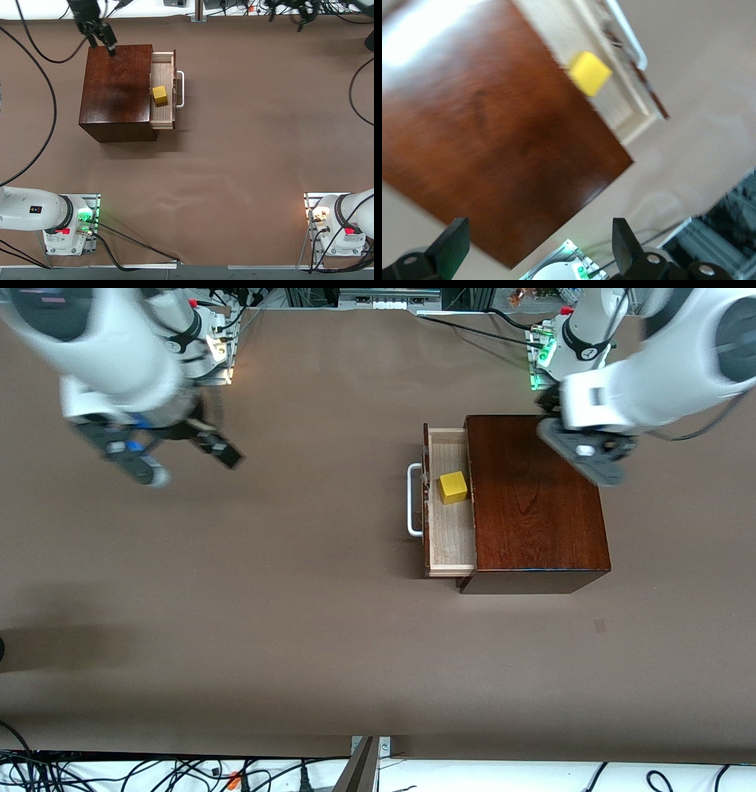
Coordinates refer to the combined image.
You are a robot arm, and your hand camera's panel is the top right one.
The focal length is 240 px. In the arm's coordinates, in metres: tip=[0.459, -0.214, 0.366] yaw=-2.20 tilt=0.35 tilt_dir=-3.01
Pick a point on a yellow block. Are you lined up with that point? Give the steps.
Yellow block: at (590, 72)
Where the gripper would land: (517, 140)
Error right in the picture: about 0.119 m
Error up in the picture: about 0.076 m
Picture right, in the arm's axes = (cos(yaw), sin(yaw)) = (cos(-2.20), sin(-2.20)) = (-0.589, -0.808)
Picture up, in the arm's axes = (-sin(yaw), cos(yaw)) = (0.808, -0.589)
Move = error right * picture right + error up * picture up = 0.119 * (-0.589, -0.808) + 0.076 * (0.808, -0.589) = (-0.009, -0.141) m
Goal = tip + move = (0.459, -0.214) + (-0.009, -0.141) = (0.450, -0.355) m
Distance to move = sqrt((-0.009)^2 + (-0.141)^2) = 0.141 m
Lined up (within 0.02 m)? 0.141 >= 0.02, so no
